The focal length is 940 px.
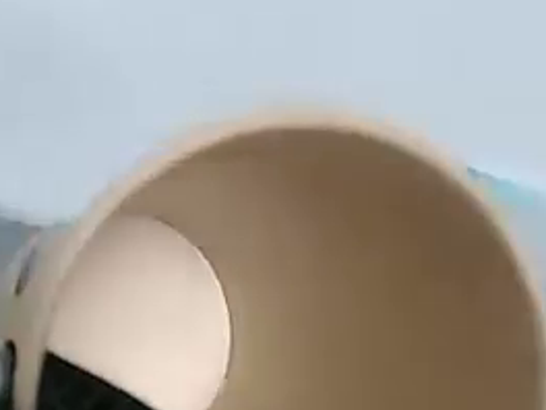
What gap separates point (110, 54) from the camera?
545 mm

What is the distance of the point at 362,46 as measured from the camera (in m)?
0.606

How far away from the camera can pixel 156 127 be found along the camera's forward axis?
1.956ft

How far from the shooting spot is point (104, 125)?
580 millimetres

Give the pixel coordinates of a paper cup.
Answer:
(350, 369)

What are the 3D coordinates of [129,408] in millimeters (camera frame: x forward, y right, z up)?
(112, -17, -25)

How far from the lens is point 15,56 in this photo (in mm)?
522

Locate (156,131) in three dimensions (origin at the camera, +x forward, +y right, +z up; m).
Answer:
(0.599, -0.074, 0.047)

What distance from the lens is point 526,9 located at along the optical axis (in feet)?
2.060

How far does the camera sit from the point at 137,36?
1.781 ft

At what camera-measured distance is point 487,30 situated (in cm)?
63.1
